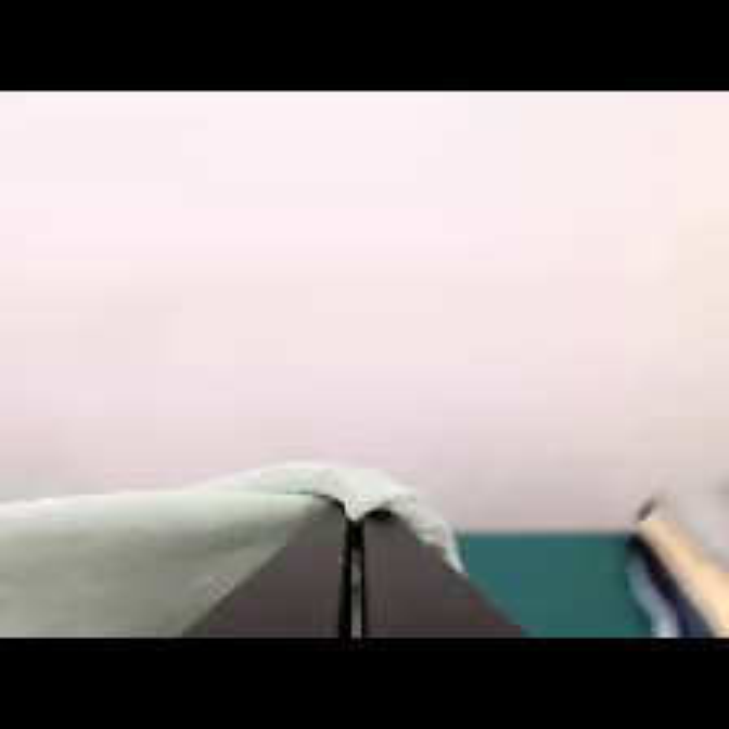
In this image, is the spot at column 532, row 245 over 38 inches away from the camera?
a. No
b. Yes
a

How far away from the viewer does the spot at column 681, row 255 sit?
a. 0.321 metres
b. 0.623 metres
b

